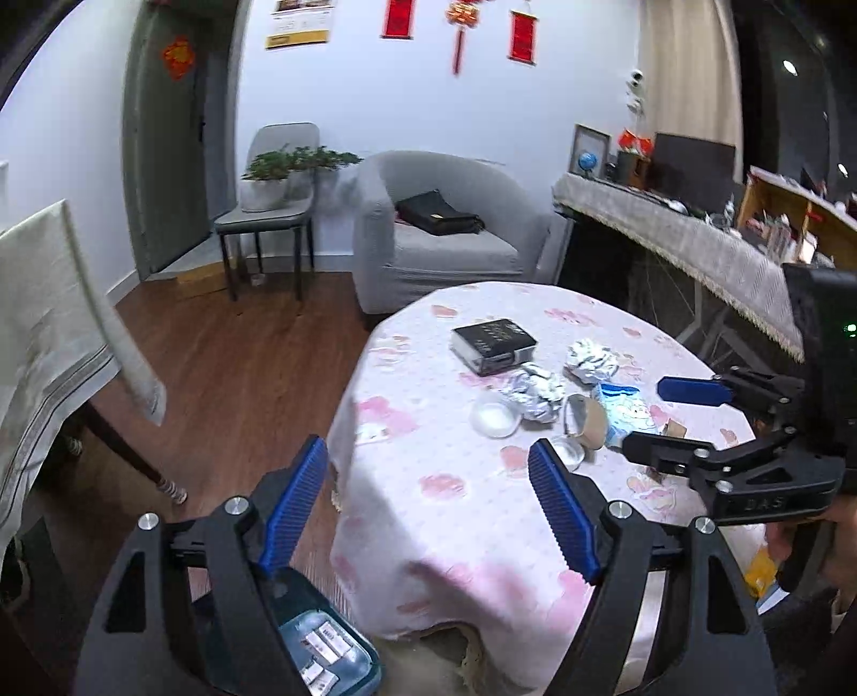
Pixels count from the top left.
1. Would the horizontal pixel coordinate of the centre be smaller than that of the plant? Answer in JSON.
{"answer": "no"}
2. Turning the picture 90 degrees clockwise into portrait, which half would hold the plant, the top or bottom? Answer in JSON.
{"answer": "top"}
